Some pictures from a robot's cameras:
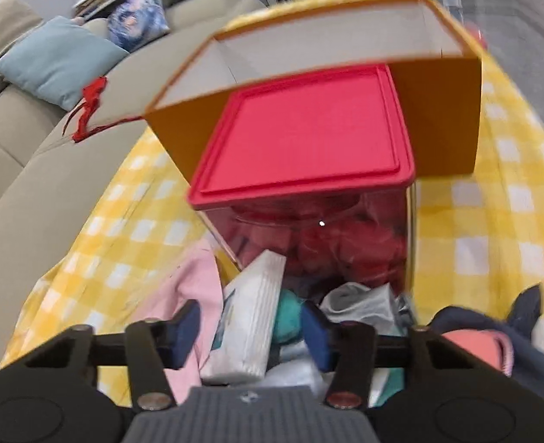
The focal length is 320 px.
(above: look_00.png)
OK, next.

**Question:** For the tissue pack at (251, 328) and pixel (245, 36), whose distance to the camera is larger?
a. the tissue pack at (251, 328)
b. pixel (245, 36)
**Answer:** b. pixel (245, 36)

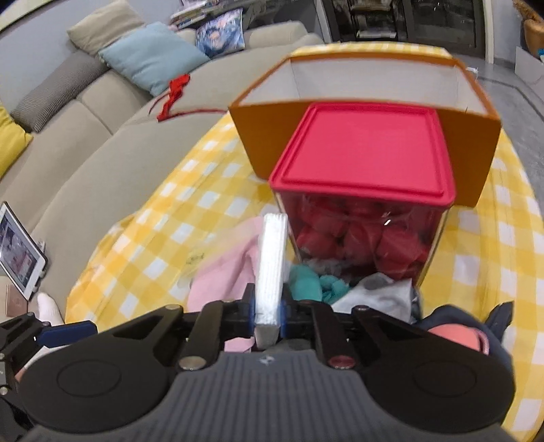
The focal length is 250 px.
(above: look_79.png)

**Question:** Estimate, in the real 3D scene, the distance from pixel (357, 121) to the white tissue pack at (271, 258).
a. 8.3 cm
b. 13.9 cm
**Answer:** b. 13.9 cm

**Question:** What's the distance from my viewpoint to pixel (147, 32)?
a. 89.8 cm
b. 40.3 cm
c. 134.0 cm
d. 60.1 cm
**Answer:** a. 89.8 cm

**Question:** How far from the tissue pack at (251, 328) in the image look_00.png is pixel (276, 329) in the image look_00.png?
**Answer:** 1.7 cm

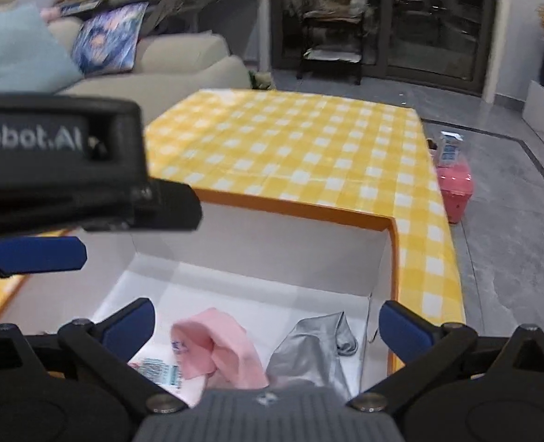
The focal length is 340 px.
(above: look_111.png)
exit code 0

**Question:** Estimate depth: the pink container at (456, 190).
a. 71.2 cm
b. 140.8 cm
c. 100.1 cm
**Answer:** c. 100.1 cm

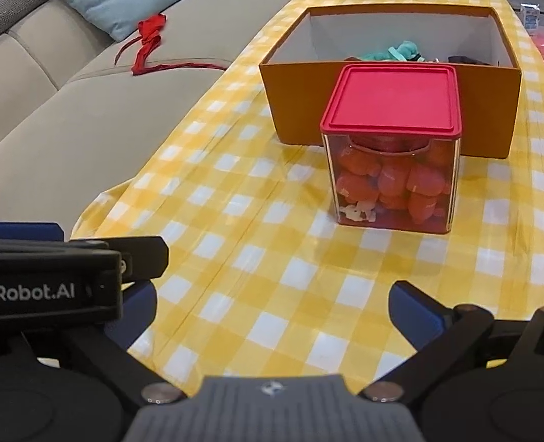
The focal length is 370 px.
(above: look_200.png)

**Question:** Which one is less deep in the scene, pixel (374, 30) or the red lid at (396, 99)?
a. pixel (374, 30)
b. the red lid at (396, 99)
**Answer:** b. the red lid at (396, 99)

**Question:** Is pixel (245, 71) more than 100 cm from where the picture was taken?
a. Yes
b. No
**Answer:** b. No

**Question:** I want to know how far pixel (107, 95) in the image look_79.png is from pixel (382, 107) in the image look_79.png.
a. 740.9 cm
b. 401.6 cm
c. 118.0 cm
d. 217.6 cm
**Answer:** c. 118.0 cm

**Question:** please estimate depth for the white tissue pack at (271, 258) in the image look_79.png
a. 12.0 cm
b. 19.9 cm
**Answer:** a. 12.0 cm

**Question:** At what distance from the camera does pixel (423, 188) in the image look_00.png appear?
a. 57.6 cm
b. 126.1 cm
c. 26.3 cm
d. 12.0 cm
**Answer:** c. 26.3 cm

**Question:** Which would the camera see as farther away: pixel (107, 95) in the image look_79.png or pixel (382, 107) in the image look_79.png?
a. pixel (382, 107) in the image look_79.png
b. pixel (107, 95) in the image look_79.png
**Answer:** b. pixel (107, 95) in the image look_79.png

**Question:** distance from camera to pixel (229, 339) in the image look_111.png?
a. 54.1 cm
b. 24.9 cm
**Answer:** b. 24.9 cm

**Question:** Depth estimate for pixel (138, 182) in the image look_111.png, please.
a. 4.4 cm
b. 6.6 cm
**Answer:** b. 6.6 cm

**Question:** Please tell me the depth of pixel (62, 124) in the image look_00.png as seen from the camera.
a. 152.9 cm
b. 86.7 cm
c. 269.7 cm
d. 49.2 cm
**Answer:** b. 86.7 cm

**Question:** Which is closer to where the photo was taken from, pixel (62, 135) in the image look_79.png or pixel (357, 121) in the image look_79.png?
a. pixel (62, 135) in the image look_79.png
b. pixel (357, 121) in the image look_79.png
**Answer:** b. pixel (357, 121) in the image look_79.png

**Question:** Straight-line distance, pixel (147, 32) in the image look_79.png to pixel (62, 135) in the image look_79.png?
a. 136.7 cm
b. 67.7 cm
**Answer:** b. 67.7 cm

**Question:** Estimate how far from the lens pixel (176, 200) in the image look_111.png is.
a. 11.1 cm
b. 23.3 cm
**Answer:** a. 11.1 cm

